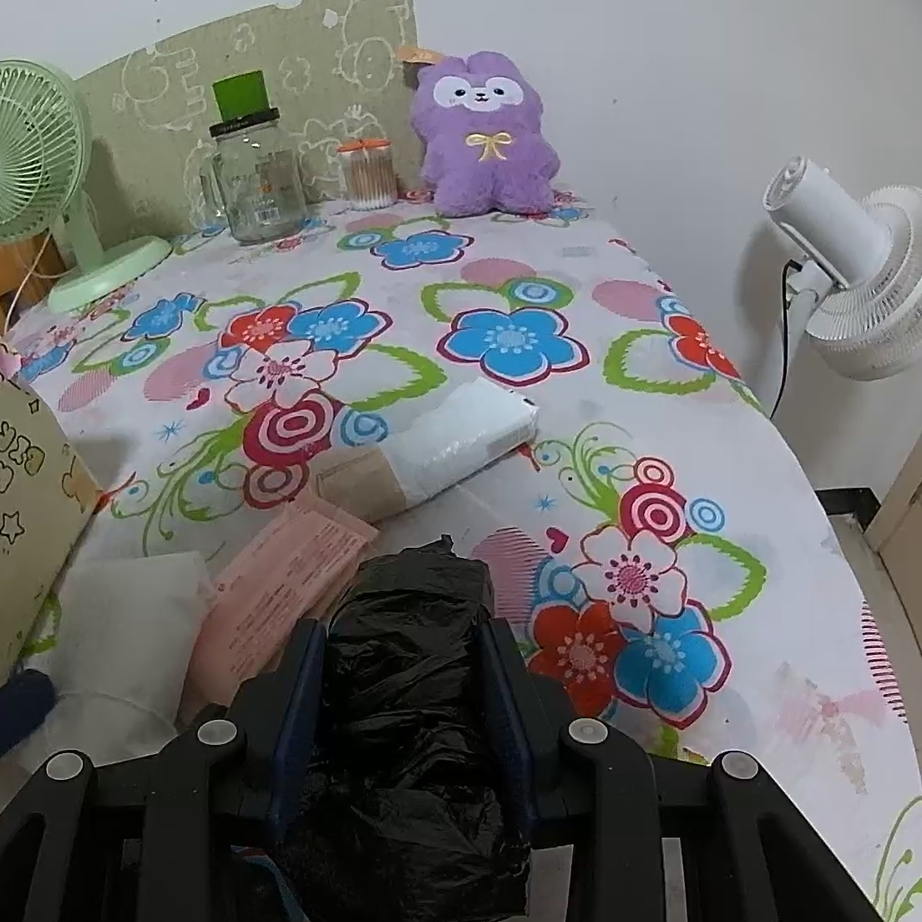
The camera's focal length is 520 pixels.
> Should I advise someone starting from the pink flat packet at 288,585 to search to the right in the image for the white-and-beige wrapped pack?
yes
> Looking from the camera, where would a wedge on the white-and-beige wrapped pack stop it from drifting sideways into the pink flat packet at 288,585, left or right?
left
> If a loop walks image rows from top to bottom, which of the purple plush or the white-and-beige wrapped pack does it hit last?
the white-and-beige wrapped pack
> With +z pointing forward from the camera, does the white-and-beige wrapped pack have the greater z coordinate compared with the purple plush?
no
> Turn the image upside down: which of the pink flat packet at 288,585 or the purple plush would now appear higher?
the pink flat packet
